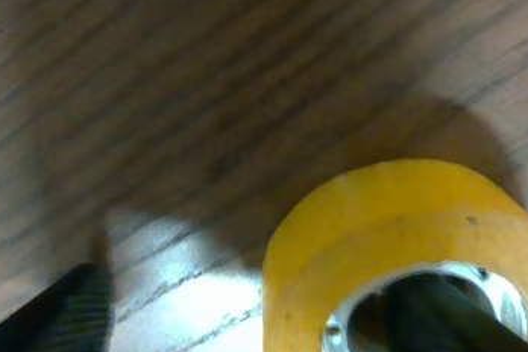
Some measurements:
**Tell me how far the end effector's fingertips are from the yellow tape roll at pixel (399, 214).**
3.7 cm

